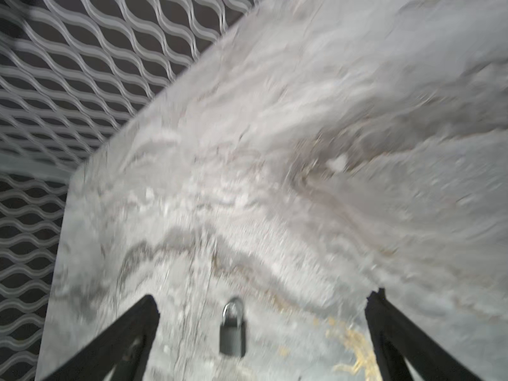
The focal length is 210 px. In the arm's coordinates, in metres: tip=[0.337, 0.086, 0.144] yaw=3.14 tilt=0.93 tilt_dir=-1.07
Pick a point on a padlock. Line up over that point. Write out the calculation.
Padlock: pixel (233, 323)
Spot straight below the gripper: (337, 280)
Offset right in the image ≈ -0.125 m
Offset up in the image ≈ -0.048 m
Image right, in the arm's axes = (cos(yaw), sin(yaw)) = (cos(3.14), sin(3.14)) = (-1.000, 0.002)
Image up, in the arm's axes = (-sin(yaw), cos(yaw)) = (-0.002, -1.000)
Move = offset right · image right + offset up · image up = -0.125 · (-1.000, 0.002) + (-0.048) · (-0.002, -1.000) = (0.125, 0.048) m
Target = tip + move = (0.337, 0.086) + (0.125, 0.048) = (0.462, 0.134) m
Distance to move = √(0.125² + 0.048²) = 0.134 m
Already lined up (within 0.02 m)? 0.134 ≥ 0.02, so no
